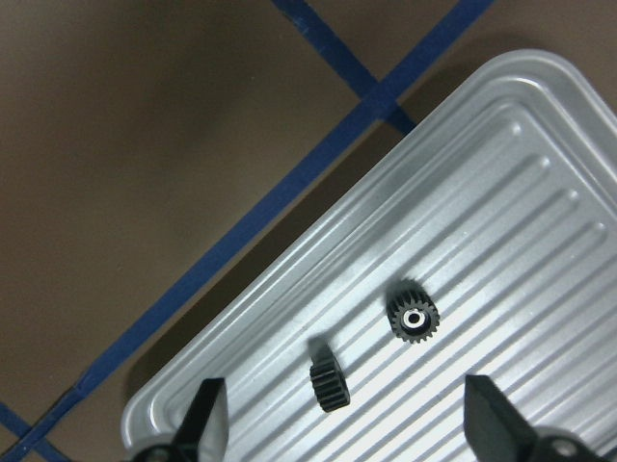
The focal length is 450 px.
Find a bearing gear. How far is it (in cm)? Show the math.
Position in the image: (412, 312)
Endpoints: (401, 292), (424, 339)
Size in pixels = sqrt((424 - 401)^2 + (339 - 292)^2) = 52 px
Physical size ≈ 2.2 cm
Distance from the camera = focal length * physical size / size in pixels = 450 * 2.2 / 52 = 19.0 cm
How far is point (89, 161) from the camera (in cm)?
19.6
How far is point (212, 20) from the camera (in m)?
0.181
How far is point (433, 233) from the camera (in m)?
0.197
